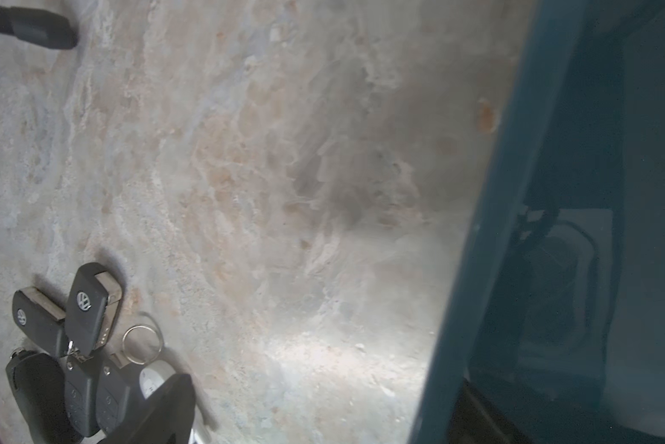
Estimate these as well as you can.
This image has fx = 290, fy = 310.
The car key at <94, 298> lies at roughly 19.1 centimetres from the camera.
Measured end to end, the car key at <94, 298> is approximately 6.5 centimetres.
